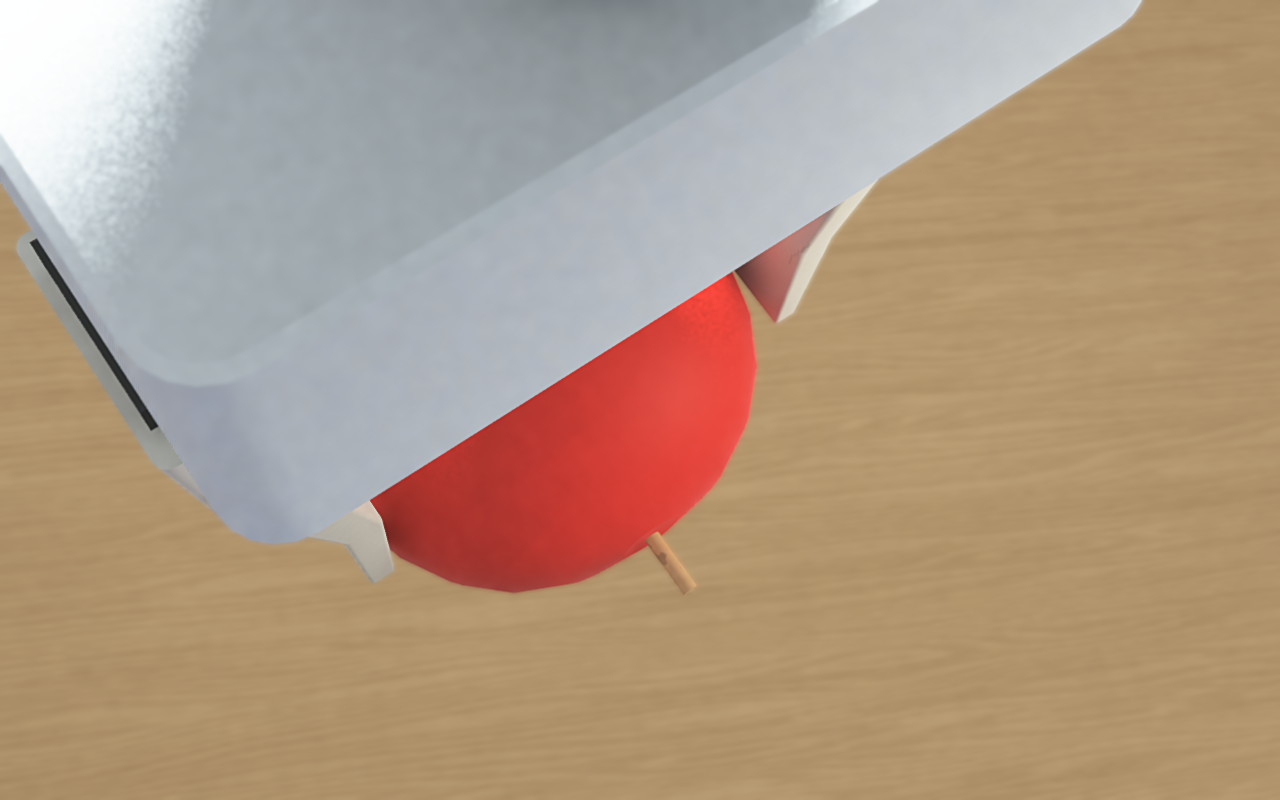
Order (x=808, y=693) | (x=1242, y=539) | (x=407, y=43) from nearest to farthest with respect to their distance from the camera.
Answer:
(x=407, y=43) → (x=808, y=693) → (x=1242, y=539)

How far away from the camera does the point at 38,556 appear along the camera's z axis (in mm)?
1523

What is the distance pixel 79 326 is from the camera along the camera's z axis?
0.522 feet

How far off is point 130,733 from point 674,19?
143.3cm

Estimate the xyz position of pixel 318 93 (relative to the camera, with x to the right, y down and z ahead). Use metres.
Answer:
(-0.022, -0.021, 0.116)

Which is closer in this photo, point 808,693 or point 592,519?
point 592,519

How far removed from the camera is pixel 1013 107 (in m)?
1.971

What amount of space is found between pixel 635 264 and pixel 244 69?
0.037m

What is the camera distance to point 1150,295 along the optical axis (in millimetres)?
1847

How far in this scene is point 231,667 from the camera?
149.1 centimetres

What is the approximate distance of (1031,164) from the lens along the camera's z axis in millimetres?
1928

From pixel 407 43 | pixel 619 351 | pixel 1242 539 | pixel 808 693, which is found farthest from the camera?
pixel 1242 539

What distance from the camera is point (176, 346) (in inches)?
4.30

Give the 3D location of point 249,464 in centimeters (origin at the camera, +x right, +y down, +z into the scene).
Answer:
(-2.9, 0.5, 12.6)

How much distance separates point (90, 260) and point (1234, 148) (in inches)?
79.88

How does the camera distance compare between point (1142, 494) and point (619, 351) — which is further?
point (1142, 494)

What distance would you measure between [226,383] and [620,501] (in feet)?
0.434

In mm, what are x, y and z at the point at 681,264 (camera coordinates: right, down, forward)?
(4, -12, 147)

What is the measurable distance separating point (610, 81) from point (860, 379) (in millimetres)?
1637

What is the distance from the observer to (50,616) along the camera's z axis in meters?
1.495

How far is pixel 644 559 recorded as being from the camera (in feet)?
5.245

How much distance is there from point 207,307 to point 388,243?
1.2 cm

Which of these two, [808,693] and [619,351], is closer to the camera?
[619,351]
